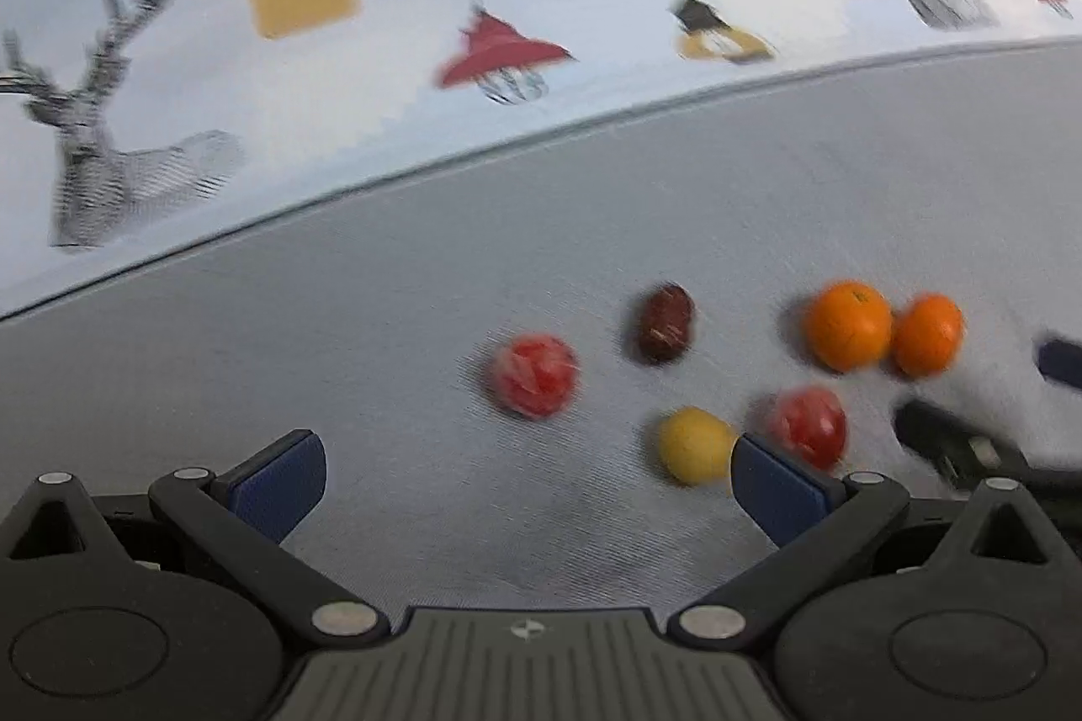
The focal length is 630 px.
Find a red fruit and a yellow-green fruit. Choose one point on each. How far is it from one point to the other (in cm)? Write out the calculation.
Red fruit: at (534, 370), depth ≈ 21.6 cm
Yellow-green fruit: at (693, 438), depth ≈ 20.7 cm
Gap in the image plane ≈ 5.9 cm
Depth gap = 21.6 - 20.7 = 0.9 cm
Distance = √(gap in the image plane² + depth gap²) = √(5.9² + 0.9²) = 6.0 cm
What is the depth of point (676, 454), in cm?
20.8
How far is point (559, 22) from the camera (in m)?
0.357
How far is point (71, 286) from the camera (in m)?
0.258
